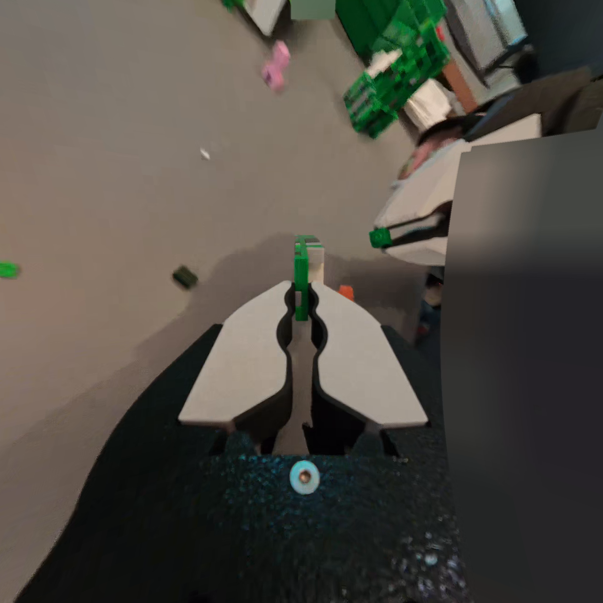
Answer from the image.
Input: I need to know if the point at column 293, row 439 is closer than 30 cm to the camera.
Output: yes
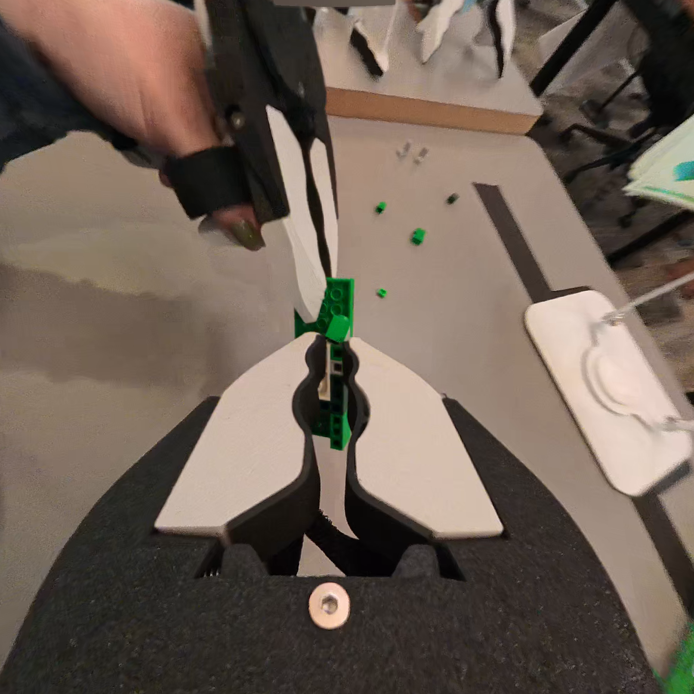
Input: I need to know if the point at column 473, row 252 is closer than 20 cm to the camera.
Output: no
